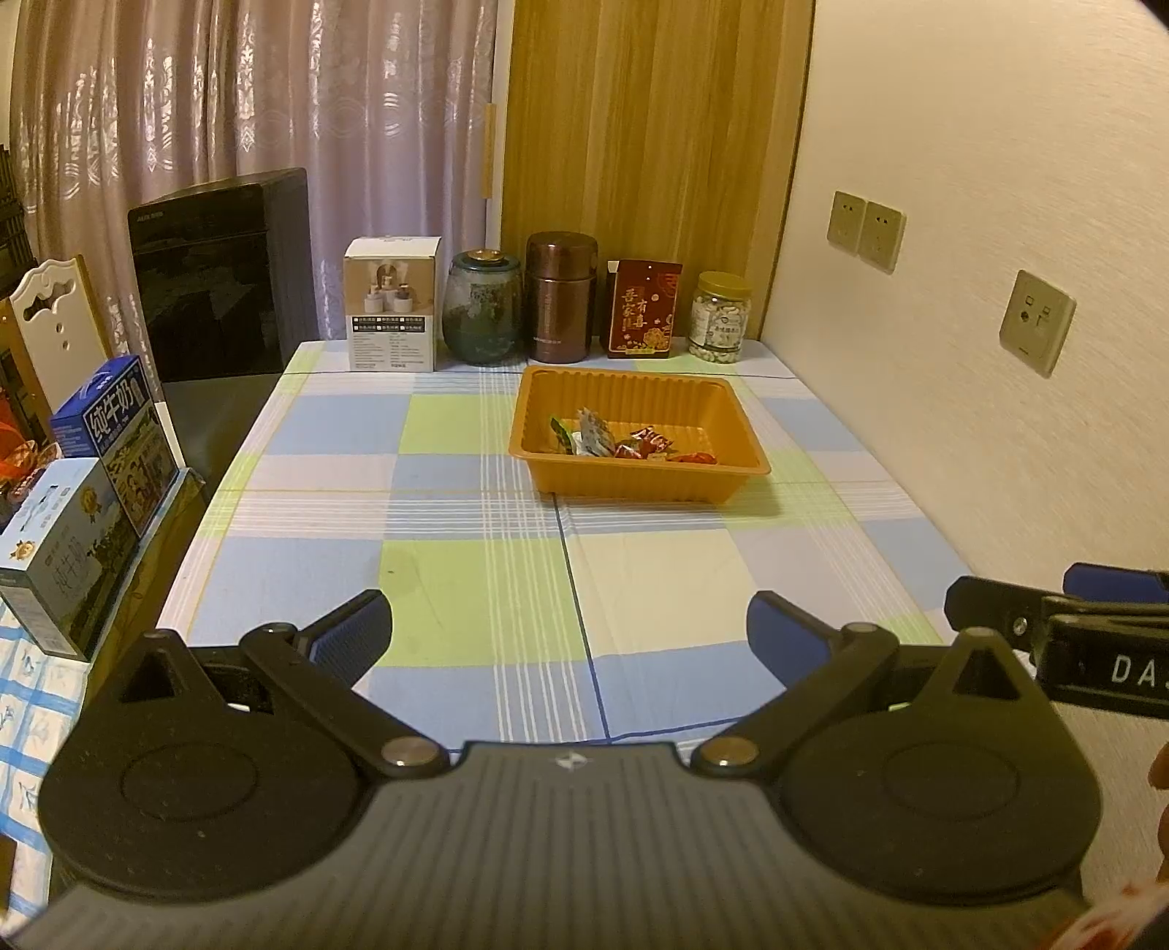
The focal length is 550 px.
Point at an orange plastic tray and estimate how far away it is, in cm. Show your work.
Location: (743, 428)
Edge pixels: (511, 429), (759, 443)
Size in the image = √((759 − 511)² + (443 − 429)²) = 248 px
Physical size ≈ 26.9 cm
Depth = focal length × physical size / size in the image = 550 × 26.9 / 248 = 59.7 cm
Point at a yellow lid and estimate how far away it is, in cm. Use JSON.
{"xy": [726, 285], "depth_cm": 84.2}
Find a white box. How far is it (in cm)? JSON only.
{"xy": [392, 303], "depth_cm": 72.0}
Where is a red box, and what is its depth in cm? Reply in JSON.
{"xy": [643, 307], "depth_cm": 82.7}
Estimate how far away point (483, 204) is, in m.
1.49
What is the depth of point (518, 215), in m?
0.80
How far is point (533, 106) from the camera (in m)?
0.70
